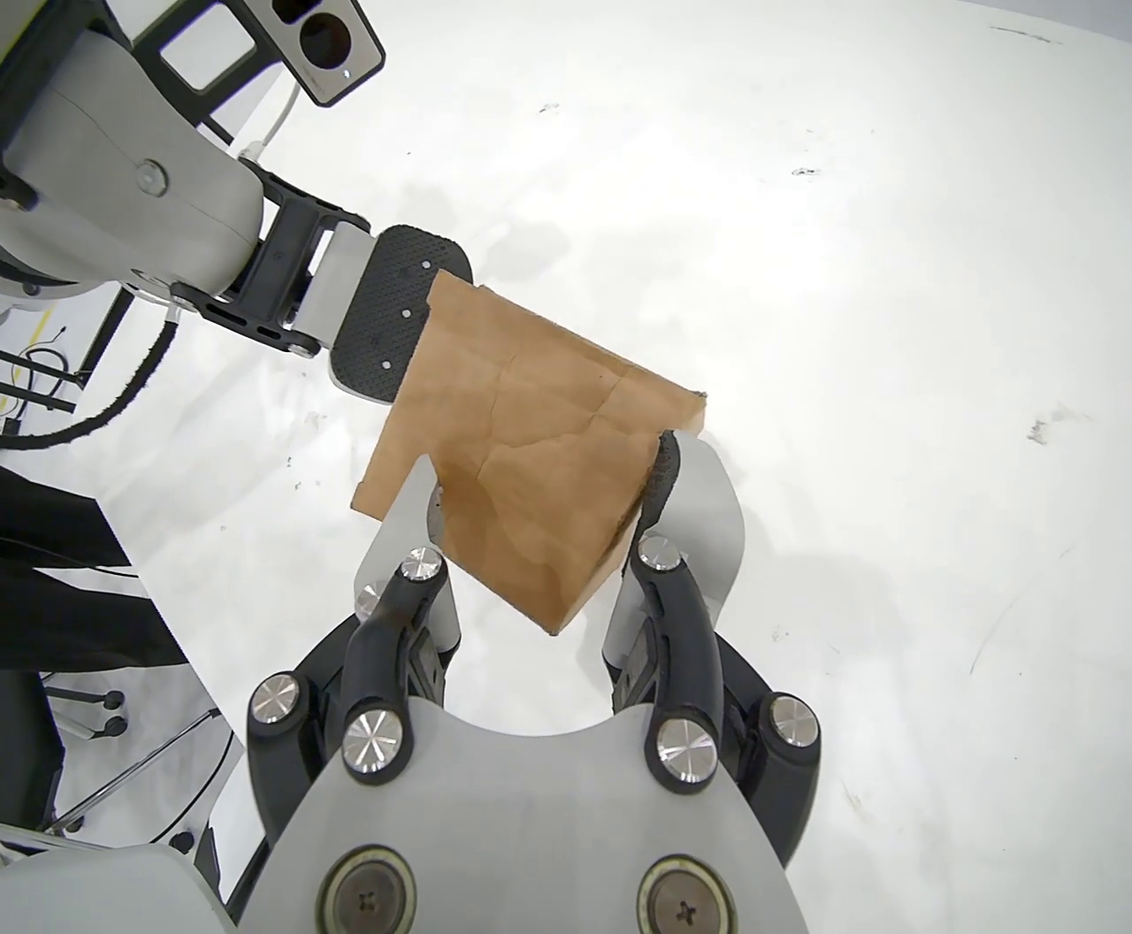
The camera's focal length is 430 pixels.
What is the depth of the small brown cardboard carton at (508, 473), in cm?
12.2
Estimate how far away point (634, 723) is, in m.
0.062
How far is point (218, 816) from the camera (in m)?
0.630
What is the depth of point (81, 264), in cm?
11.3
